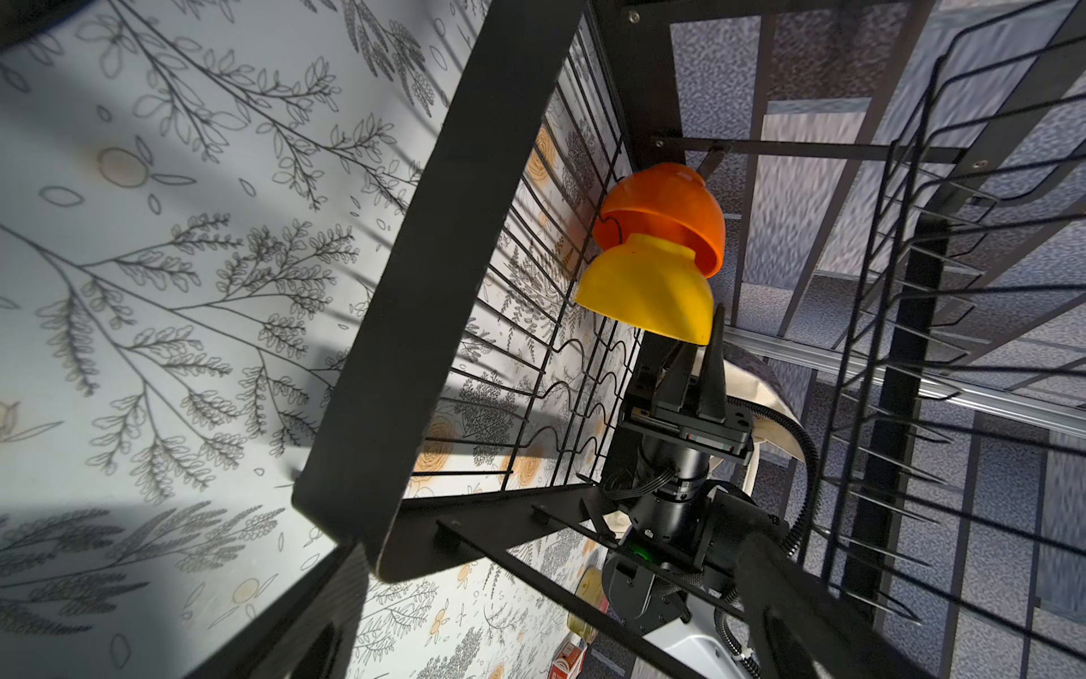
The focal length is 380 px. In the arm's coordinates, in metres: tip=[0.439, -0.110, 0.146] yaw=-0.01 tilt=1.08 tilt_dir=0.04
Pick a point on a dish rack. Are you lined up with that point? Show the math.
Dish rack: at (412, 295)
Spot straight below the gripper: (383, 468)
Gap right in the image ≈ 0.036 m
Gap up in the image ≈ 0.041 m
Image right, in the arm's axes = (cos(yaw), sin(yaw)) = (cos(-0.01), sin(-0.01)) = (1.000, -0.010)
Image up, in the arm's axes = (-sin(yaw), cos(yaw)) = (0.010, 1.000)
Move = gap right · image right + gap up · image up = 0.036 · (1.000, -0.010) + 0.041 · (0.010, 1.000) = (0.036, 0.041) m
Target = tip + move = (0.439, -0.110) + (0.036, 0.041) = (0.475, -0.069) m
Distance to move = √(0.036² + 0.041²) = 0.055 m
Lined up (within 0.02 m)? 0.055 ≥ 0.02, so no
